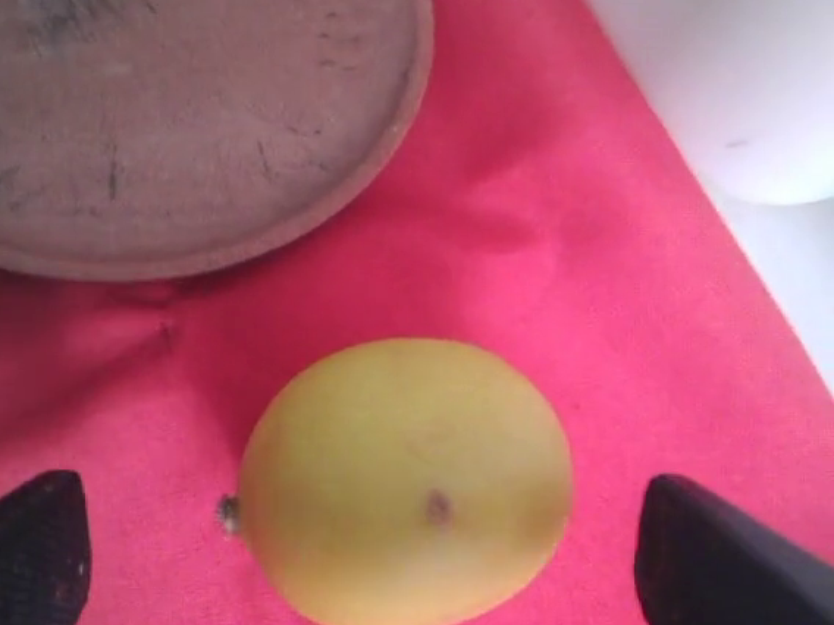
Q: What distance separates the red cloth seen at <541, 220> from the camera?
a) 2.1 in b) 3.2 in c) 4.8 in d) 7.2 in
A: d
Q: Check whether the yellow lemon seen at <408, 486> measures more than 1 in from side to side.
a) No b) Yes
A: b
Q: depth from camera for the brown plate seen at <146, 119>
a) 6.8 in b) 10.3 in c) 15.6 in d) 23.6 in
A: a
